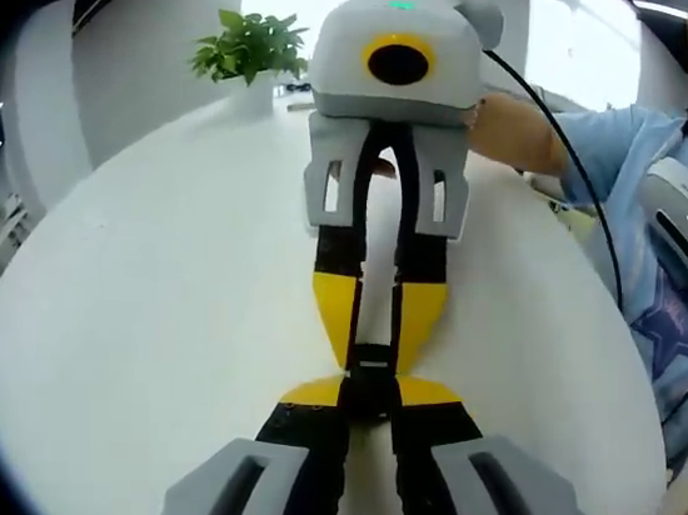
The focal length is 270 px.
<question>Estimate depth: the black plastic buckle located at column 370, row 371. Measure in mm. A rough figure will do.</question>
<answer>113 mm</answer>
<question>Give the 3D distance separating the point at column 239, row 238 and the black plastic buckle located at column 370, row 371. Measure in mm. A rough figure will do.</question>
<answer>155 mm</answer>
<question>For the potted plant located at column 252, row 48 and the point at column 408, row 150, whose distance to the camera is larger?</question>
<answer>the potted plant located at column 252, row 48</answer>
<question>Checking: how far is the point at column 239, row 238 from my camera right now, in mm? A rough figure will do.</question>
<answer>211 mm</answer>
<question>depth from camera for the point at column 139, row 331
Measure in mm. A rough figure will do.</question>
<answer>141 mm</answer>
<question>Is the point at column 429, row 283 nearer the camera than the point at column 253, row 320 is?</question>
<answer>yes</answer>
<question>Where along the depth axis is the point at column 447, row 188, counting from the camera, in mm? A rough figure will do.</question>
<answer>109 mm</answer>
